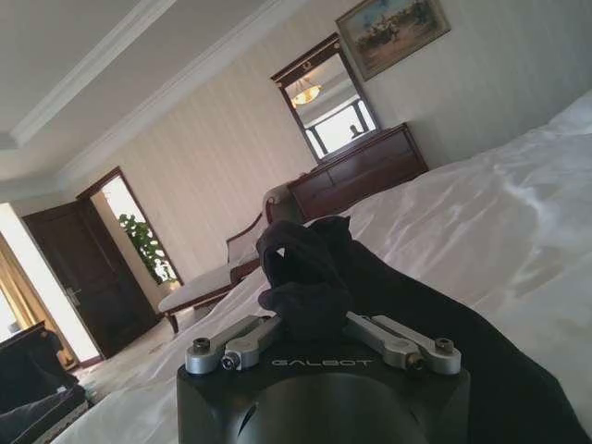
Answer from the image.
Point (435, 110) is at a depth of 10 feet.
Depth comparison of point (122, 325) and point (524, 120): the farther is point (122, 325).
The camera sees point (257, 55) at a depth of 12 feet.
Between point (82, 194) and point (522, 253), the one closer to the camera is point (522, 253).
